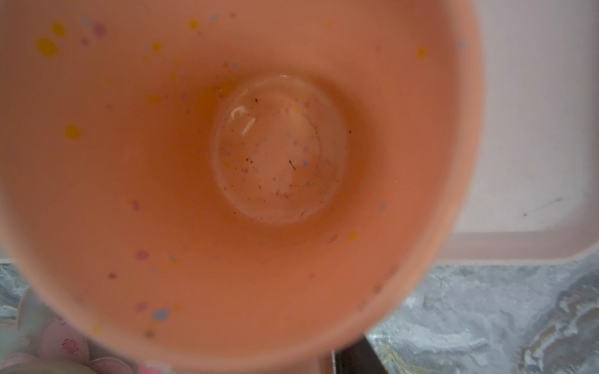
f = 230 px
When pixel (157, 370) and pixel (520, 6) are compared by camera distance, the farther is pixel (157, 370).
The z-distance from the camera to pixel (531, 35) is 11.8 cm.
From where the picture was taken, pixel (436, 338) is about 13.3 cm away.
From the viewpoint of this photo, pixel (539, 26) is 11.8 cm away.
